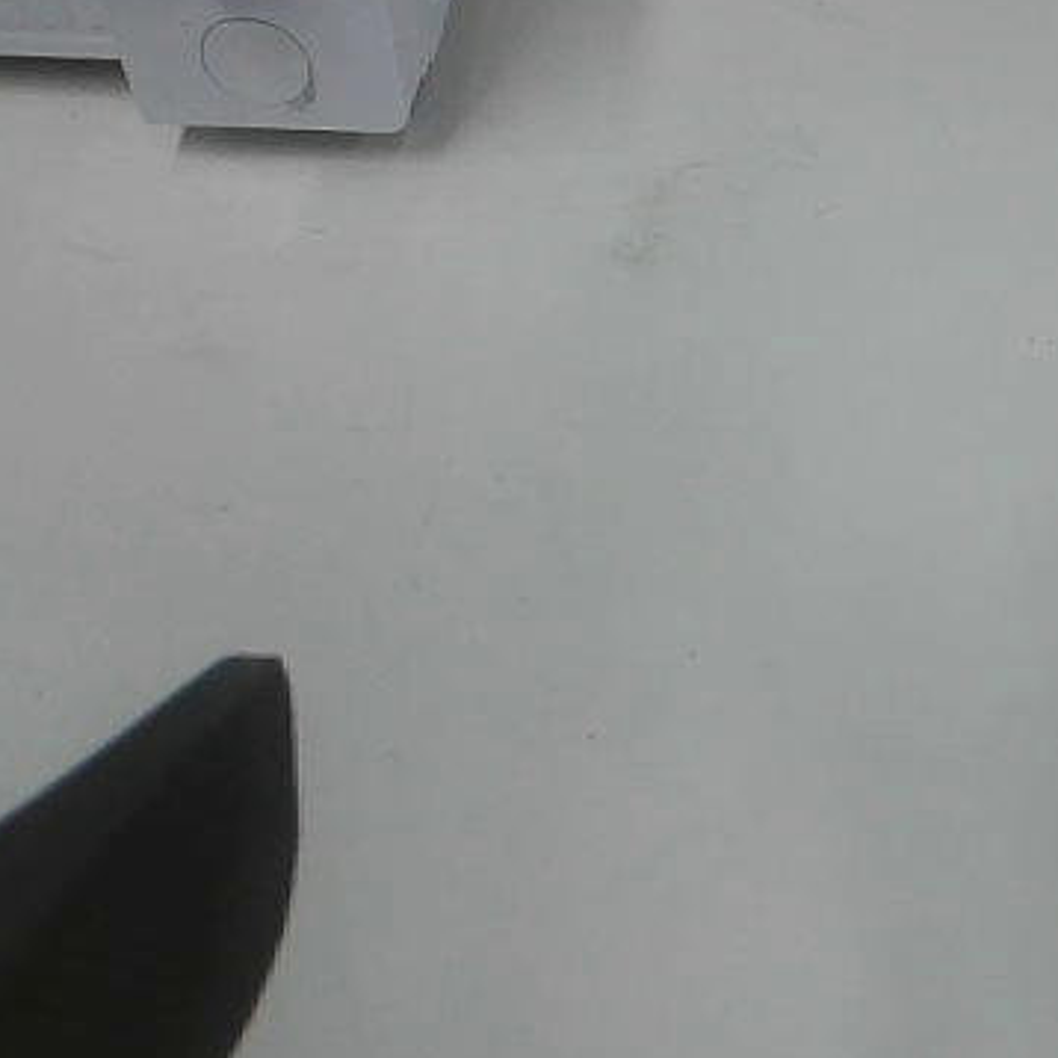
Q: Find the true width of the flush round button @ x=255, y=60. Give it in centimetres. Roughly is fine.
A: 4
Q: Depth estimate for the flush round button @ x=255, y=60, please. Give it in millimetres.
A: 497
